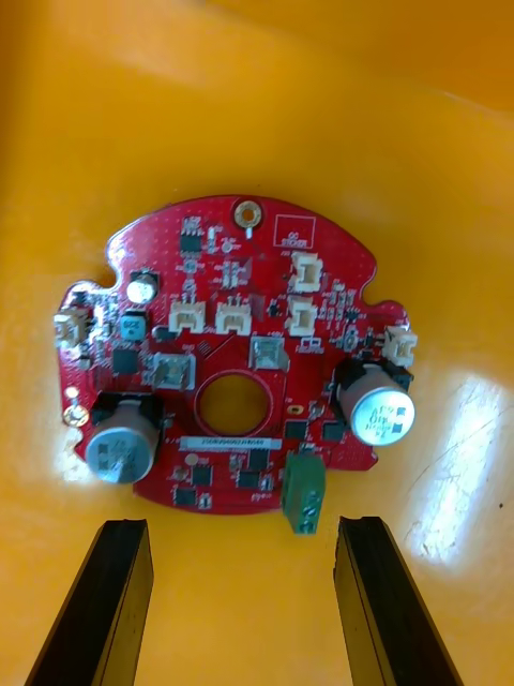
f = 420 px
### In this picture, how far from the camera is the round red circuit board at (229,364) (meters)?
0.110 m.

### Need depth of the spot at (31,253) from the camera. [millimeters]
110 mm.

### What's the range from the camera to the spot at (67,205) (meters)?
0.109 m.

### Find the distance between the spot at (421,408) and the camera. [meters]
0.126 m.

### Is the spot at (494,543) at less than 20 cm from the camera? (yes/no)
Yes.

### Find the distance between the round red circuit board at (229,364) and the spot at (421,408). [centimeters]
6.1 cm.

